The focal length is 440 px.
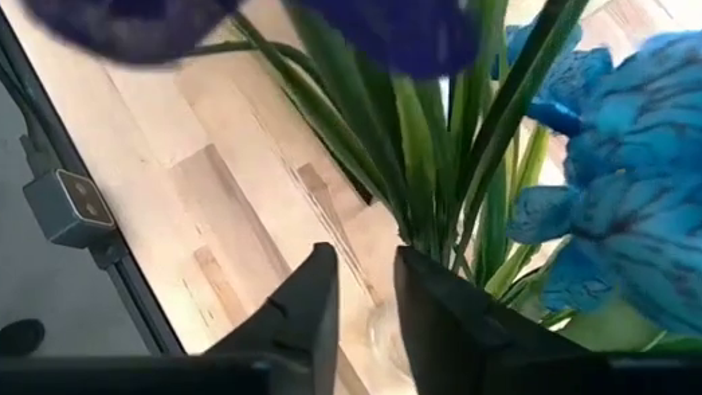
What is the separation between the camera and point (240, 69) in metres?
0.37

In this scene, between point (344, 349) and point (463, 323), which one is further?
point (344, 349)

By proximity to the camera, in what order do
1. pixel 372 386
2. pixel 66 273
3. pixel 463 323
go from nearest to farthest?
1. pixel 463 323
2. pixel 372 386
3. pixel 66 273

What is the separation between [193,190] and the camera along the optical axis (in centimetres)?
34.2

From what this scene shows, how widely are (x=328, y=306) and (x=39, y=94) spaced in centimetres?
39.6

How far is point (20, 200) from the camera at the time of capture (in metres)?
1.13

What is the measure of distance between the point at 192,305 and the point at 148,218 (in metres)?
0.08

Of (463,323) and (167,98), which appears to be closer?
(463,323)

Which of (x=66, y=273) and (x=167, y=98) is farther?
(x=66, y=273)

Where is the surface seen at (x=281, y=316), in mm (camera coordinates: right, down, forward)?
(-11, 19, 68)

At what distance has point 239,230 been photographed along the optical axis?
337mm

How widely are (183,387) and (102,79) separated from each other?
1.311ft

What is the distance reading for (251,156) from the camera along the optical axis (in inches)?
13.84

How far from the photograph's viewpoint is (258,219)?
33.9 cm

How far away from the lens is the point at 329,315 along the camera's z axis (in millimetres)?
78

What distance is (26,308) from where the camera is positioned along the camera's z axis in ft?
3.51

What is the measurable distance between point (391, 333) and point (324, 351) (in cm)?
26.5

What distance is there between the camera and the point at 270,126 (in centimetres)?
35.9

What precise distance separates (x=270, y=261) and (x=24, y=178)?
116.7 cm

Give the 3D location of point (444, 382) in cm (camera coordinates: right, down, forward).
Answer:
(1.6, 3.1, 7.5)

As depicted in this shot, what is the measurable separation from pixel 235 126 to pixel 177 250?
0.11m

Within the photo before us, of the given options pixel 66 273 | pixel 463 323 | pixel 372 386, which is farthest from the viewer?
pixel 66 273

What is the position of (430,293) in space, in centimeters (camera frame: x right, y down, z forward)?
(1.4, 1.7, 7.9)
